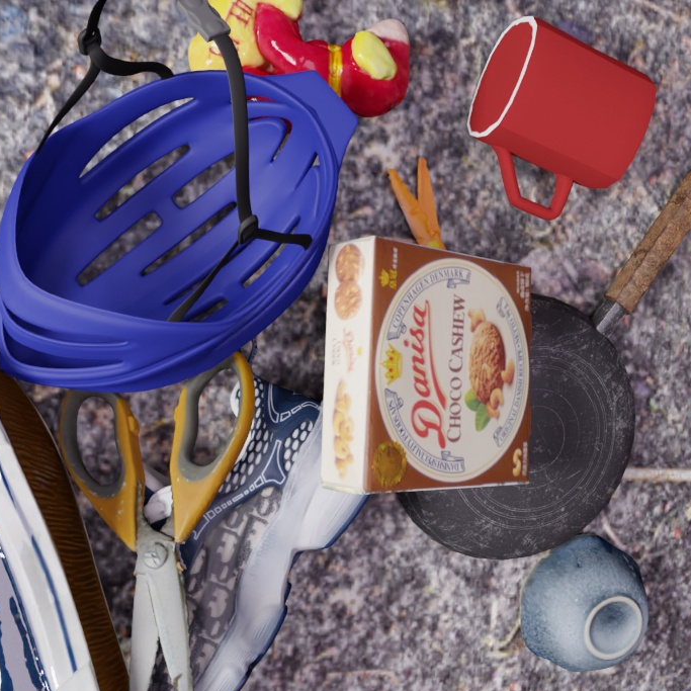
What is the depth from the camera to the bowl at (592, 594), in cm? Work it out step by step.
Edge pixels: (584, 533), (584, 671)
Physical size parallel to the image plane ≈ 10.5 cm
Apparent size = 671 − 533 = 138 px
Focal length ≈ 930 px
Depth = focal length × physical size / apparent size = 930 × 10.5 / 138 = 70.8 cm
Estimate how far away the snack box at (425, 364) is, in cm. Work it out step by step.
Edge pixels: (415, 244), (415, 491)
Physical size parallel to the image plane ≈ 15.2 cm
Apparent size = 491 − 244 = 247 px
Depth = focal length × physical size / apparent size = 930 × 15.2 / 247 = 57.2 cm
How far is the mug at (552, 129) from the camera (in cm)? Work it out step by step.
Edge pixels: (596, 49), (513, 206)
Physical size parallel to the image plane ≈ 12.1 cm
Apparent size = √((596 − 513)² + (206 − 49)²) = 178 px
Depth = focal length × physical size / apparent size = 930 × 12.1 / 178 = 63.2 cm
